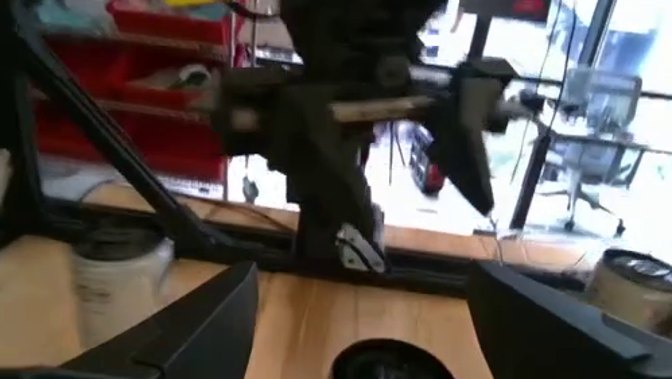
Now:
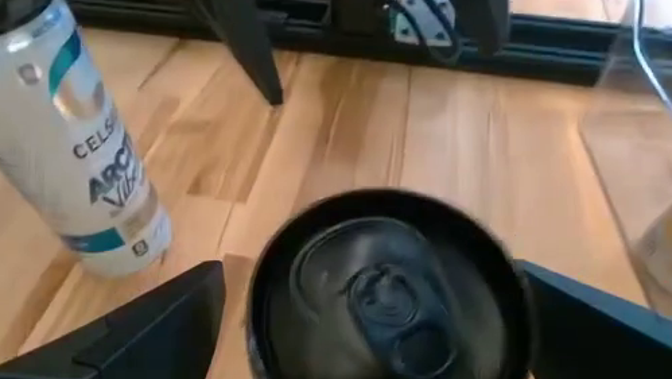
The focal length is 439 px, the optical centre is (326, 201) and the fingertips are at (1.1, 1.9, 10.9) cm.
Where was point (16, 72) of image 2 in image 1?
[138, 280]
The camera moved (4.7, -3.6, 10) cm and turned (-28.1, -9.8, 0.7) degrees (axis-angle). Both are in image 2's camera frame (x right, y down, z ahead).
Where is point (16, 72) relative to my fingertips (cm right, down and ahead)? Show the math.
In image 1: (138, 280)
Lens distortion: small
Without the rotation = (138, 280) rotated by (28.1, 9.8, -0.7) degrees = (218, 62)
Shift in x = 218 - 16 = 202 px
Pixels from centre = 218 - 326 = -108 px
Depth = (focal length × move right - pixels from centre × move ahead) / shift = (439 × 4.7 - (-108) × 10) / 202 = (2063.3 - (-1080)) / 202 = 3143.3 / 202 = 15.6 cm
Right of the camera ≈ -11.2 cm
Down from the camera ≈ -4.6 cm
From the fingertips = (right, down, depth) - fingertips = (-11.2, -4.6, 15.6) - (1.1, 1.9, 10.9) = (-12.3, -6.5, 4.7) cm
Would the fingertips close on that exact spot? no
